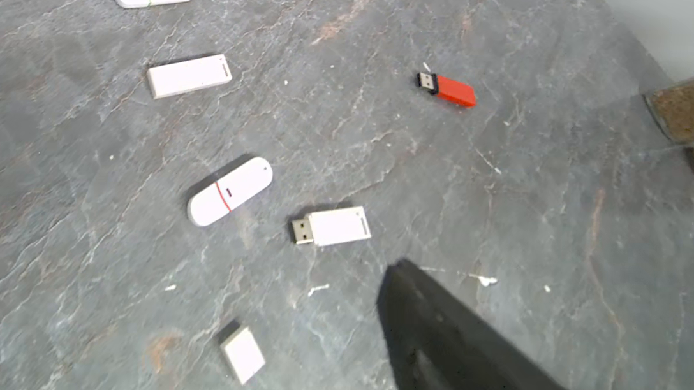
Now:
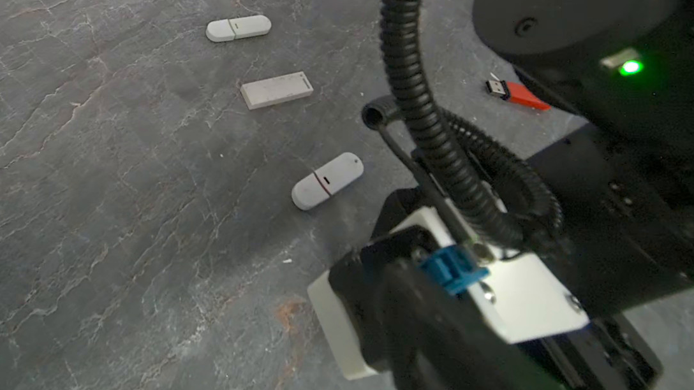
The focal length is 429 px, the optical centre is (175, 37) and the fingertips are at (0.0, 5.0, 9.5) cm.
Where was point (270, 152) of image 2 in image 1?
[170, 154]
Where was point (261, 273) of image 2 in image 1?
[138, 304]
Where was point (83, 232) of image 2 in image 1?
out of view
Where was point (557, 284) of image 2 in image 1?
out of view
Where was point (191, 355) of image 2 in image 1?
out of view
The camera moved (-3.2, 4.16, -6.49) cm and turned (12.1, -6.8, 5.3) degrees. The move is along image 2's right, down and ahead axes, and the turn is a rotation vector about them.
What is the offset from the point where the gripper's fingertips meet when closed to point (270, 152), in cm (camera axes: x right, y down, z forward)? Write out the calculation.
Same point in image 1: (170, 154)
Lens distortion: small
Corrected for the turn = (170, 154) rotated by (-12.1, 6.8, -5.3) degrees = (239, 258)
Shift in y = 258 - 152 = 106 px
Pixels from centre = 258 - 37 = 221 px
Depth = (focal length * move down - pixels from centre * move ahead) / shift = (429 * 4.16 - 221 * (-6.49)) / 106 = (1784.64 - (-1434.29)) / 106 = 3218.93 / 106 = 30.4 cm
Right of the camera ≈ 6.7 cm
Down from the camera ≈ 7.6 cm
From the fingertips = (right, down, depth) - fingertips = (6.7, 7.6, 30.4) - (0.0, 5.0, 9.5) = (6.7, 2.6, 20.9) cm
Is that point where the fingertips would close? no
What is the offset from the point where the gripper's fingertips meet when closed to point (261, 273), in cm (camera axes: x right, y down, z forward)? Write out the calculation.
Same point in image 1: (138, 304)
Lens distortion: small
Corrected for the turn = (138, 304) rotated by (-12.1, 6.8, -5.3) degrees = (221, 452)
Shift in y = 452 - 273 = 179 px
Pixels from centre = 452 - 37 = 415 px
Depth = (focal length * move down - pixels from centre * move ahead) / shift = (429 * 4.16 - 415 * (-6.49)) / 179 = (1784.64 - (-2693.35)) / 179 = 4477.99 / 179 = 25.0 cm
Right of the camera ≈ 5.0 cm
Down from the camera ≈ 12.9 cm
From the fingertips = (right, down, depth) - fingertips = (5.0, 12.9, 25.0) - (0.0, 5.0, 9.5) = (5.0, 7.9, 15.5) cm
Is that point where the fingertips would close? no
